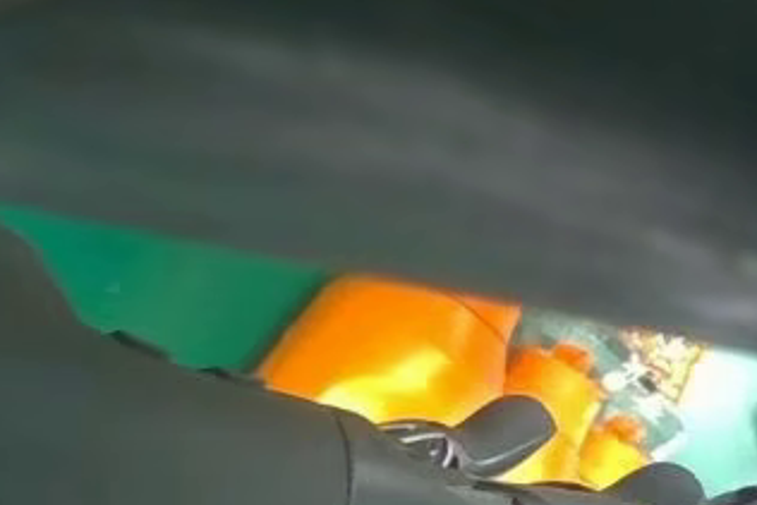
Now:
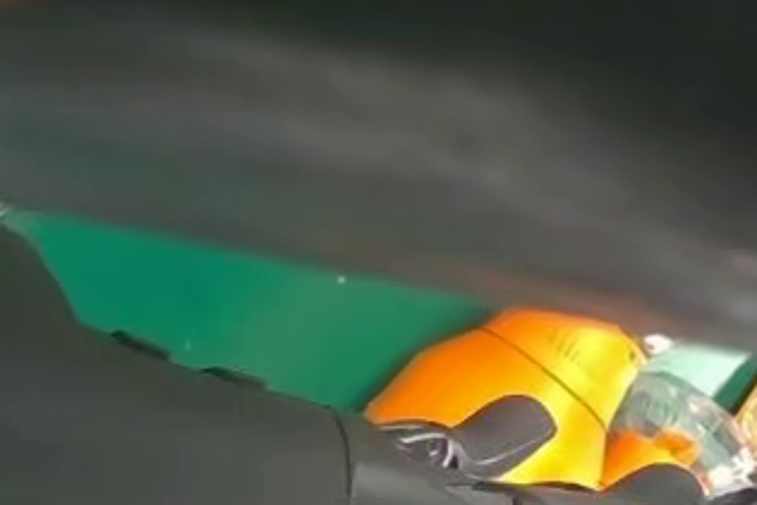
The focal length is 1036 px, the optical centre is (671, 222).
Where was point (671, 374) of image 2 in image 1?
hidden
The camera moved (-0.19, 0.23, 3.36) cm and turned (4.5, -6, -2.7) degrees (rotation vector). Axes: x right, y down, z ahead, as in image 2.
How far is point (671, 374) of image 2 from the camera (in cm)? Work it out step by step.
In image 1: hidden, so can't triangulate
Depth: about 47.3 cm
